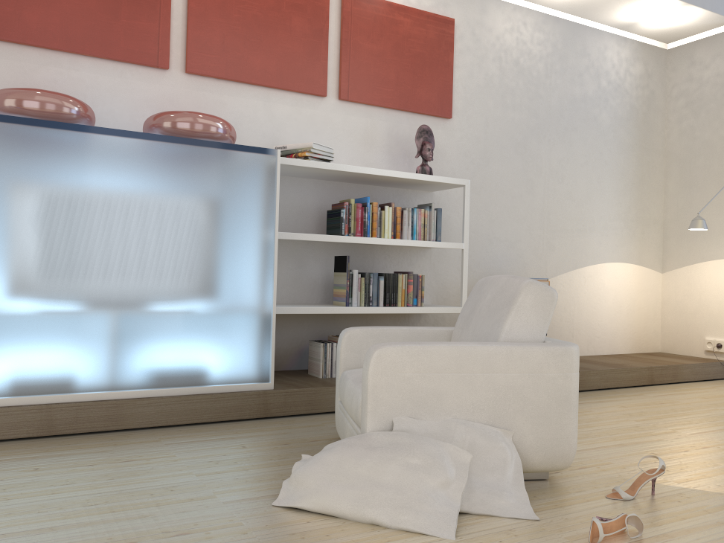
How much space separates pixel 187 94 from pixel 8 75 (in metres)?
1.02

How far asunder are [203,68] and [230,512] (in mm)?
2967

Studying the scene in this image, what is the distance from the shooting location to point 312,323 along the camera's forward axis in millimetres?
4696

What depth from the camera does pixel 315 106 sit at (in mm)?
4696

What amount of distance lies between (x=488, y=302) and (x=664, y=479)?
3.46ft

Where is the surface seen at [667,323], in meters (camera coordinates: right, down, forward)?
(3.00, 0.52, 6.53)

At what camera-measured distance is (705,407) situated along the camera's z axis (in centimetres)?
454

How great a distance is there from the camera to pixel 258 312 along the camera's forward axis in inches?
149

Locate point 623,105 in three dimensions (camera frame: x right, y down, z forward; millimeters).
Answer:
(2481, -1573, 6293)

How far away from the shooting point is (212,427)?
3.54 m

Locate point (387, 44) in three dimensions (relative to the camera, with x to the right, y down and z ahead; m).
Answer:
(0.19, -1.70, 4.94)

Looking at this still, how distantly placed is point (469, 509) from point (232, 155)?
2294 millimetres

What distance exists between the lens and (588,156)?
6062mm

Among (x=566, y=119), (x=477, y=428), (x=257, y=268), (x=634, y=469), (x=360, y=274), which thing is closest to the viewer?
(x=477, y=428)

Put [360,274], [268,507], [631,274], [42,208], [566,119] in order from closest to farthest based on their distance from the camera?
[268,507], [42,208], [360,274], [566,119], [631,274]

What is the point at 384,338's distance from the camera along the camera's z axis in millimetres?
3338

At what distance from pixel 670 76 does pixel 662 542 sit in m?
5.65

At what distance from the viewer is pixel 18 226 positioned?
3.16 metres

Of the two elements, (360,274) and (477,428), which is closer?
(477,428)

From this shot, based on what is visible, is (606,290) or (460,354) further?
(606,290)

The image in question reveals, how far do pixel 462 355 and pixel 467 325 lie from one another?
1.91 feet

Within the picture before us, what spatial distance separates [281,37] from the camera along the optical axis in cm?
452

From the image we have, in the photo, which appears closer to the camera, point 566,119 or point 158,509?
point 158,509
